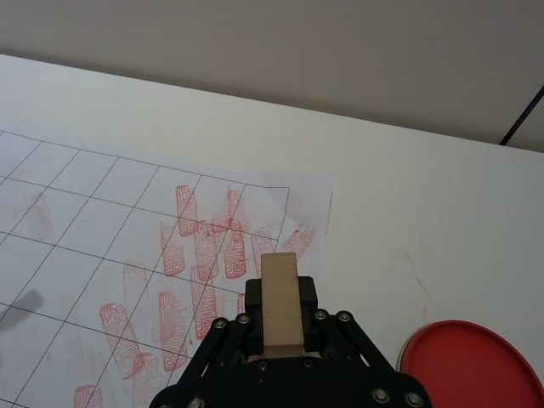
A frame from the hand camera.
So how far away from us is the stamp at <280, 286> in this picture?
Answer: approx. 155 millimeters
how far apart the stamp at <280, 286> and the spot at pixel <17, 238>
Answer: approx. 176 millimeters
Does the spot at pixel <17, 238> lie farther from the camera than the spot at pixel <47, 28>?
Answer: no
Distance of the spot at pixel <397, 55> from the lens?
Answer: approx. 256 millimeters
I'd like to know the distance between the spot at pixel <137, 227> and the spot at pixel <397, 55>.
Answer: approx. 228 millimeters
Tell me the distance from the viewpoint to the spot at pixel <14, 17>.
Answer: approx. 311 millimeters
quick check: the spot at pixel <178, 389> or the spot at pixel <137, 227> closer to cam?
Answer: the spot at pixel <178, 389>
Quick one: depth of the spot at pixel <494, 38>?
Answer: approx. 232 millimeters
